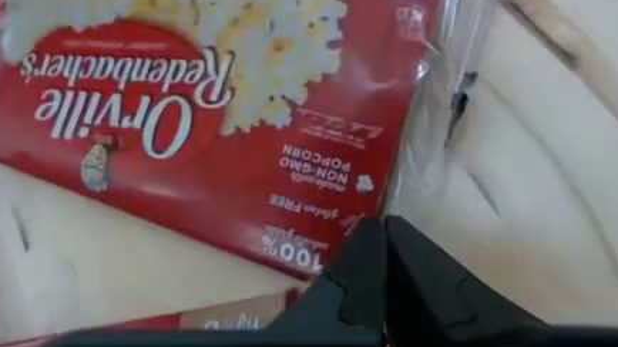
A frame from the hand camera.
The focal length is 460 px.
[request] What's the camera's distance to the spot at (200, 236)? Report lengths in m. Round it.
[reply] 0.13 m
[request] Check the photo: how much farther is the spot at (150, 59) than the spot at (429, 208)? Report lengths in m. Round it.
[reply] 0.02 m
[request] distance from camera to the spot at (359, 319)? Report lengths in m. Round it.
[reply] 0.06 m
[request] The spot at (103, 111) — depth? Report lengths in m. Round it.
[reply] 0.14 m
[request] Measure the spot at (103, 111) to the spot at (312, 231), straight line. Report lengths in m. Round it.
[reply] 0.07 m
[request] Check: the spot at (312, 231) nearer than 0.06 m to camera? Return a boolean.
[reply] False
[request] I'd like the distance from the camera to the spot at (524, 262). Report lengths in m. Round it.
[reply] 0.10 m
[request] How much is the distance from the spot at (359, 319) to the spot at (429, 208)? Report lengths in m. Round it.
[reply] 0.06 m
